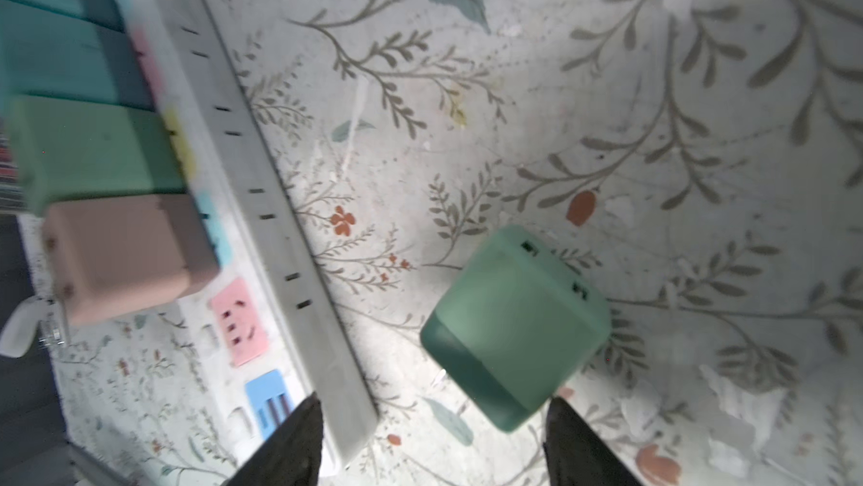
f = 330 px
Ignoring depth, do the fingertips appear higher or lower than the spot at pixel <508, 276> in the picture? The fingertips are lower in the picture.
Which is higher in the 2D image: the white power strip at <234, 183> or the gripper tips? In the 2D image, the white power strip at <234, 183> appears higher than the gripper tips.
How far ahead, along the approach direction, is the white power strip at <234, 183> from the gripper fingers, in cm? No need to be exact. Looking down the gripper's axis, the fingertips are behind the white power strip at <234, 183> by 8 centimetres.
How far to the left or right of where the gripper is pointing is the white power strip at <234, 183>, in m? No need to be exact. With respect to the gripper tips, the lateral displacement of the white power strip at <234, 183> is 0.09 metres to the left.
